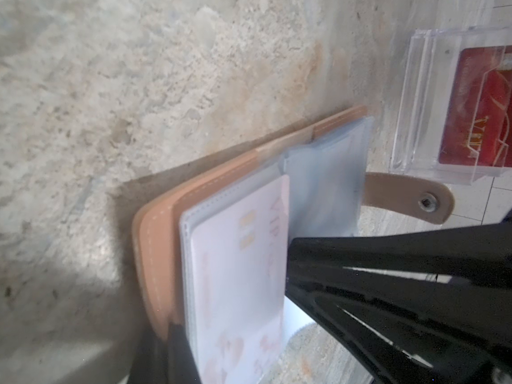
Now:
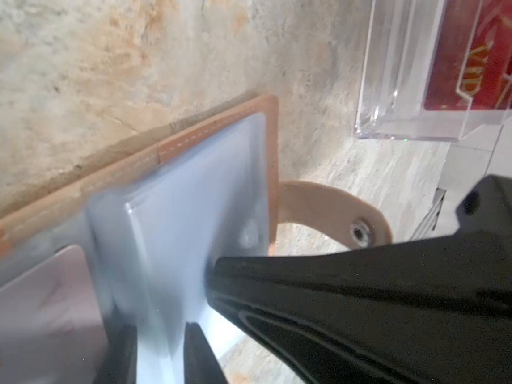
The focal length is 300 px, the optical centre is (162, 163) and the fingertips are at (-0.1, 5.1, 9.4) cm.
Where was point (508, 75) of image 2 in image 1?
[501, 140]
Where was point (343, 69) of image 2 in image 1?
[386, 122]
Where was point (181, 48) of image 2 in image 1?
[320, 87]
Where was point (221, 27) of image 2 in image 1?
[336, 79]
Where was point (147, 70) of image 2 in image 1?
[305, 97]
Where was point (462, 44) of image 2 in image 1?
[466, 116]
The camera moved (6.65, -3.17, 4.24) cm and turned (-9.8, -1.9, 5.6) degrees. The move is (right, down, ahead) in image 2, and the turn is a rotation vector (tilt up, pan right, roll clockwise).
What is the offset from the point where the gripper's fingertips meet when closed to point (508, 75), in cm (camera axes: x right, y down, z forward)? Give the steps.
Same point in image 1: (501, 140)
Lens distortion: small, but non-square pixels can throw off triangulation
Depth by eye: about 15.4 cm
Right of the camera: about 17.8 cm
Down from the camera: about -4.3 cm
Offset = (right, down, depth) - fingertips = (17.8, -4.3, 15.4) - (-0.1, 5.1, 9.4) = (17.9, -9.4, 6.0) cm
If I closed now, would that point be between the fingertips? no
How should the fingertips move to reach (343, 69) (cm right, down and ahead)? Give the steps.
Same point in image 1: (386, 122)
Lens distortion: small
With the camera's turn undone = (386, 122) rotated by (9.8, 1.9, -5.6) degrees = (405, 42)
Shift in x = 405 - 343 = 62 px
Pixels from centre = 405 - 162 = 243 px
Depth = (focal length * move right - pixels from centre * move ahead) / shift = (300 * 6.65 - 243 * 4.24) / 62 = (1995 - 1030.32) / 62 = 964.68 / 62 = 15.6 cm
Right of the camera: about 9.5 cm
Down from the camera: about -4.6 cm
Offset = (right, down, depth) - fingertips = (9.5, -4.6, 15.6) - (-0.1, 5.1, 9.4) = (9.6, -9.7, 6.2) cm
If I closed now, would that point be between the fingertips? no
